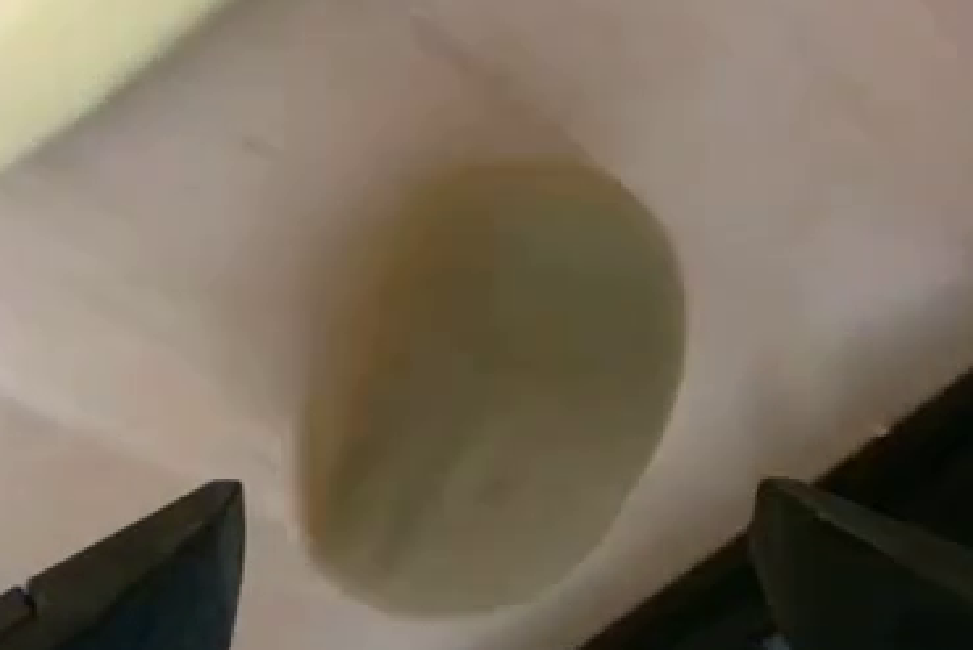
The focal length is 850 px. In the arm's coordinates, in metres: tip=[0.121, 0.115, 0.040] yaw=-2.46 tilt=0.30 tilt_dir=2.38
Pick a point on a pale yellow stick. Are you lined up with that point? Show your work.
Pale yellow stick: at (95, 27)
Going straight down, the gripper lands at: (466, 313)
Offset right in the image: about -0.049 m
Offset up in the image: about 0.050 m
Image right, in the arm's axes = (cos(yaw), sin(yaw)) = (cos(-2.46), sin(-2.46)) = (-0.777, -0.630)
Image up, in the arm's axes = (-sin(yaw), cos(yaw)) = (0.630, -0.777)
Move = offset right * image right + offset up * image up = -0.049 * (-0.777, -0.630) + 0.050 * (0.630, -0.777) = (0.070, -0.008) m
Goal = tip + move = (0.121, 0.115) + (0.070, -0.008) = (0.191, 0.107) m
Length of the move = sqrt(0.070^2 + (-0.008)^2) = 0.070 m
Lined up (within 0.02 m)? 0.070 >= 0.02, so no
